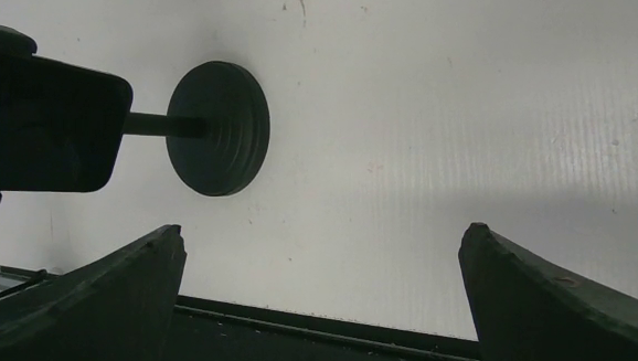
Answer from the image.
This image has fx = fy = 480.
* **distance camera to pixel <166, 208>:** 45.8 cm
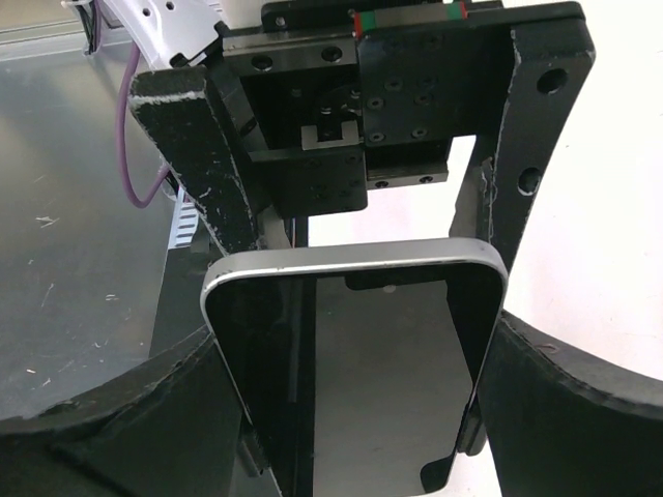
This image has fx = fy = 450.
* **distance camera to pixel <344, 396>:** 13.1 cm
